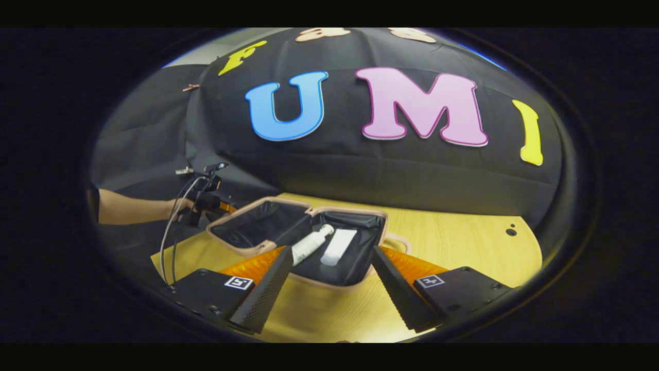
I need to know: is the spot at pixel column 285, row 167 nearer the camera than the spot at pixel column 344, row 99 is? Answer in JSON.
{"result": false}

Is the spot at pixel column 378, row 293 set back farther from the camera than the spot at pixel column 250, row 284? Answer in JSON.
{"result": true}

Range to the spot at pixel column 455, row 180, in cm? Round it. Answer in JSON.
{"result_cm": 37}

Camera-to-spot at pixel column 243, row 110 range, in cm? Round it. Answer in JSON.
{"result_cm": 42}

